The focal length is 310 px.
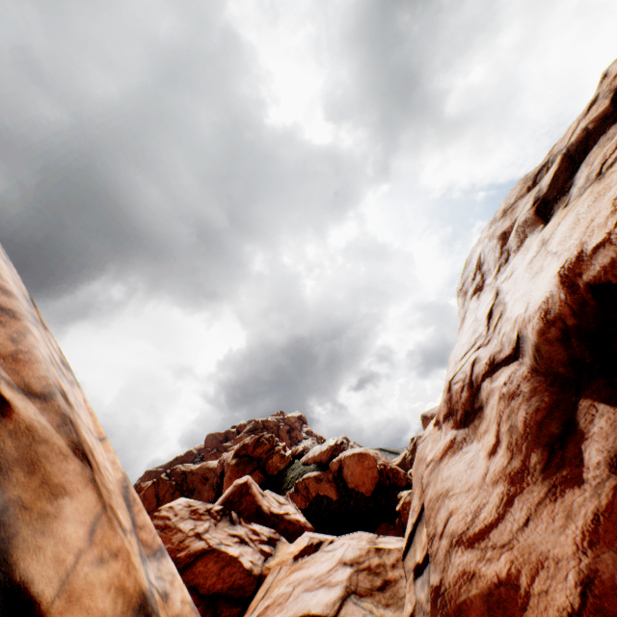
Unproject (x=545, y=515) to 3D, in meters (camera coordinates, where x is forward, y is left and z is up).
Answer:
(4.25, -3.26, -2.85)

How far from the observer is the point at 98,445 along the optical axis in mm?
5598

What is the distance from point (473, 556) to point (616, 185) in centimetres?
648

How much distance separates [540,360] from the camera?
555 centimetres

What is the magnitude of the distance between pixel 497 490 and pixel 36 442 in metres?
6.73

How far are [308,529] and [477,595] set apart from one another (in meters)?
19.2

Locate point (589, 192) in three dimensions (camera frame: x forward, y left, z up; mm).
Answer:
(6562, -5978, 2471)

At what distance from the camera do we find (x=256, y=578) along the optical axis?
13.2m

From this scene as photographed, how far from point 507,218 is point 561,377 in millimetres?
8861

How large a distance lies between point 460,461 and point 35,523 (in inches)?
297

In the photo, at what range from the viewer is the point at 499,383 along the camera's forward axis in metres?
6.51

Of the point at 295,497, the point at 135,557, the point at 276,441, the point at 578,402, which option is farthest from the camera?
the point at 276,441

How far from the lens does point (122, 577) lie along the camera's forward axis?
3.78 metres

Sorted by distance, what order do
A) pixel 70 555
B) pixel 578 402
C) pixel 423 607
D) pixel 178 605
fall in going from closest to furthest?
1. pixel 70 555
2. pixel 578 402
3. pixel 178 605
4. pixel 423 607

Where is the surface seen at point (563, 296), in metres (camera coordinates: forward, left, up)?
(5.09, -4.20, 0.20)

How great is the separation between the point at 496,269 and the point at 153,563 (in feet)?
41.1

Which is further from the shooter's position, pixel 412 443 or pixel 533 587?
pixel 412 443

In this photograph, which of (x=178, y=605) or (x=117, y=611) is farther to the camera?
(x=178, y=605)

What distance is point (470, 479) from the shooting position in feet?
20.4

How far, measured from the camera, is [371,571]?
30.4ft

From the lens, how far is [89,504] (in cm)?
388

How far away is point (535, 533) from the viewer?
420 cm

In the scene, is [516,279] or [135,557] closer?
[135,557]
